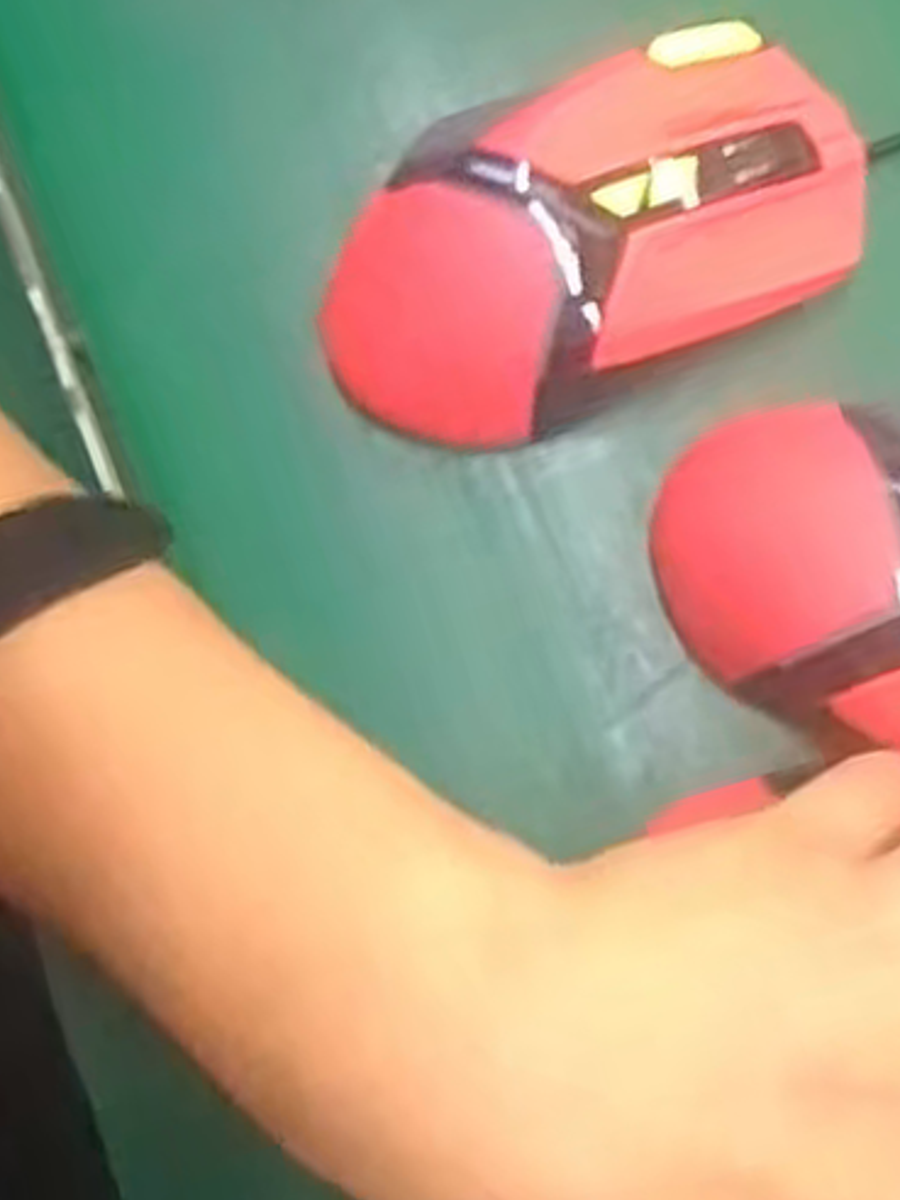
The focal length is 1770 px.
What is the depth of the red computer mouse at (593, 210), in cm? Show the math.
Opposite edges: (327, 368), (845, 106)
True size ~ 12.8 cm
Size in the image = sqrt((845 - 327)**2 + (368 - 106)**2) = 580 px
Depth = focal length * true size / size in the image = 1770 * 12.8 / 580 = 39.1 cm
